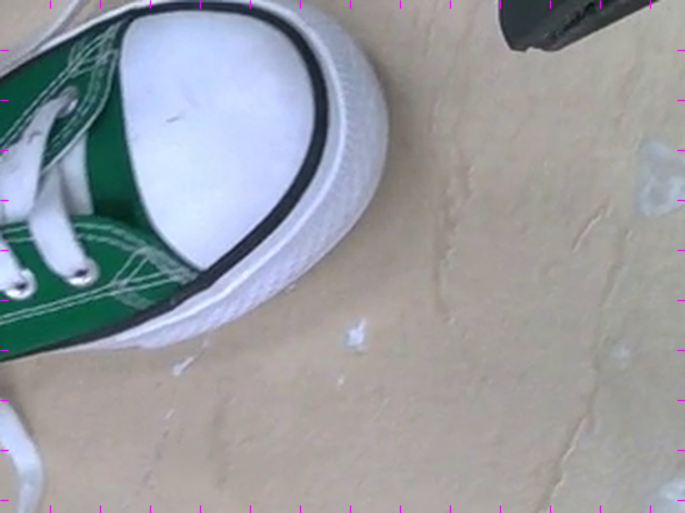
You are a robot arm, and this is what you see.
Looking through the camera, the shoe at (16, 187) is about 9.4 inches away.
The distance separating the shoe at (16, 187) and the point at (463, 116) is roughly 4.6 inches.
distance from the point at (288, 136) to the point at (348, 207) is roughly 1.1 inches
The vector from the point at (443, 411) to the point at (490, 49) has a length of 3.6 inches.
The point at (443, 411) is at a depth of 10.0 inches.
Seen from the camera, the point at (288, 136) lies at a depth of 8.8 inches.
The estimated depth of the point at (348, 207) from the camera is 9.5 inches.
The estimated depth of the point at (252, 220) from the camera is 9.0 inches.
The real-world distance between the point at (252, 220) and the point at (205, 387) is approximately 2.7 inches.
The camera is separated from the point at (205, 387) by 10.9 inches.
